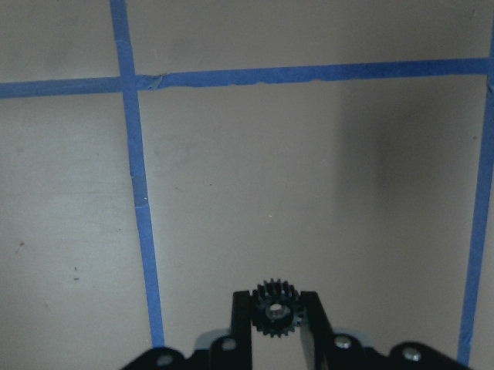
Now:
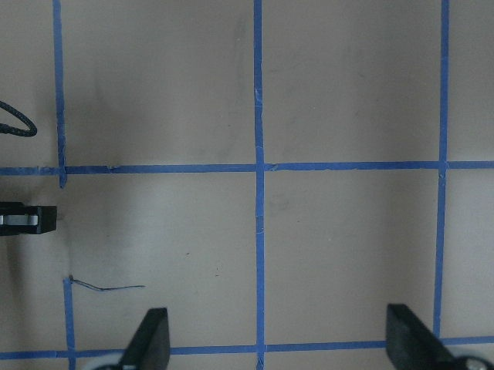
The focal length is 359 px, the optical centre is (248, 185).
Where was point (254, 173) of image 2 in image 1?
[118, 94]
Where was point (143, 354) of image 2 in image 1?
on the gripper
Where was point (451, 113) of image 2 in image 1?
out of view
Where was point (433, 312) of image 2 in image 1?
[460, 337]
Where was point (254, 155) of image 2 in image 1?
[115, 59]
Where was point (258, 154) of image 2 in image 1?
[123, 57]
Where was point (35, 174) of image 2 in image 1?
out of view
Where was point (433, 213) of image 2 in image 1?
[471, 164]
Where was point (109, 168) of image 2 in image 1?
out of view
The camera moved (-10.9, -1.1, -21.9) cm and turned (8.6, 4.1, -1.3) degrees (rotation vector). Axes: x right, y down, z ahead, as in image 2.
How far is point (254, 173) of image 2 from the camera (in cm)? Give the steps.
Same point in image 1: (118, 94)
Lens distortion: small
With the camera's turn undone = (118, 94) rotated by (-8.6, -4.1, 1.3) degrees = (94, 145)
Shift in x = 94 − 254 = -160 px
Pixels from centre = 94 − 248 = -154 px
Depth = (focal length × move right − pixels from centre × move ahead) / shift = (359 × (-10.9) − (-154) × (-21.9)) / (-160) = (-3913.1 − 3372.6) / (-160) = -7285.7 / (-160) = 45.5 cm
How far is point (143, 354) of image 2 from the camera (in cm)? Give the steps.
Same point in image 1: it moves with the camera, so can't triangulate
Depth ≈ 11.3 cm
